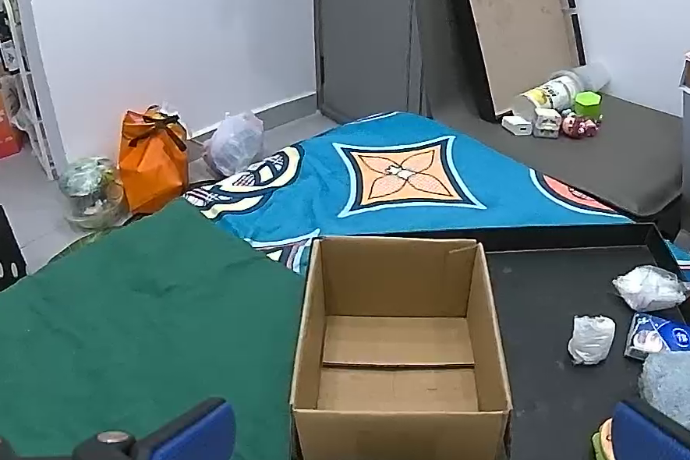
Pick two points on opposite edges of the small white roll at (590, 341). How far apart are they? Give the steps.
Real span: about 4.9 cm
Edges: (587, 366), (594, 316)
Span in pixels = sqrt((594 - 587)^2 + (366 - 316)^2) = 50 px
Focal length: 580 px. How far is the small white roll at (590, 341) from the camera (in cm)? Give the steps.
Distance = focal length * real span / span in pixels = 580 * 4.9 / 50 = 56.8 cm
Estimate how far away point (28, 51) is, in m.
1.250
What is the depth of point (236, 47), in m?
1.651
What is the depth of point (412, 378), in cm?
52.2
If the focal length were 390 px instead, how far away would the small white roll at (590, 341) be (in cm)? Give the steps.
Distance = focal length * real span / span in pixels = 390 * 4.9 / 50 = 38.2 cm
